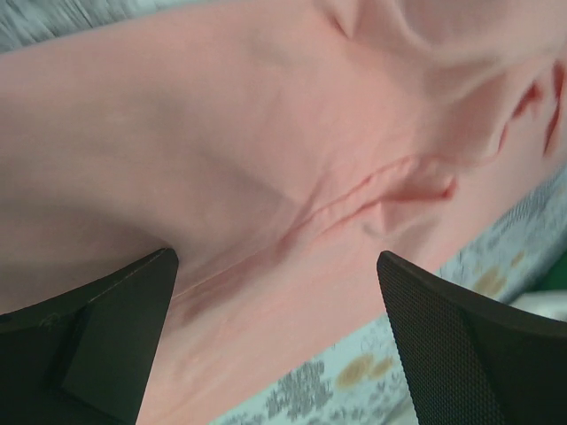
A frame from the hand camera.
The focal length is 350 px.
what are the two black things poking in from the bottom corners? they're the gripper's fingers.
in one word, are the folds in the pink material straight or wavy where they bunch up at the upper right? wavy
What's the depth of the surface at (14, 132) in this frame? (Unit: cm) 10.1
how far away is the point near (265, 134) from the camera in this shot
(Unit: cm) 14.5
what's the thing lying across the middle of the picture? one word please fabric
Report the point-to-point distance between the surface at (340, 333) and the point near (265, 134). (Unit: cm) 17.0
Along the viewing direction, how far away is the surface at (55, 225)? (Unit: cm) 11.9
